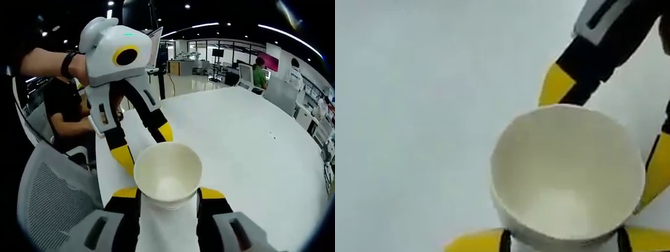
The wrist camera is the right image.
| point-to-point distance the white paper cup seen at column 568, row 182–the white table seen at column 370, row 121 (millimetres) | 290 |
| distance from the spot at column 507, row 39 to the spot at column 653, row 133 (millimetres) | 275 |
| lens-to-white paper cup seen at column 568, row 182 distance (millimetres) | 150 |
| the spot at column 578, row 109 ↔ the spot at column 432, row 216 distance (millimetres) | 179 |
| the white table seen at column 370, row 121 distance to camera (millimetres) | 331 |
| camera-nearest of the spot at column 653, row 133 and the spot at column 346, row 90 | spot at column 653, row 133 |
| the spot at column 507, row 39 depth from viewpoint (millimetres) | 420 |
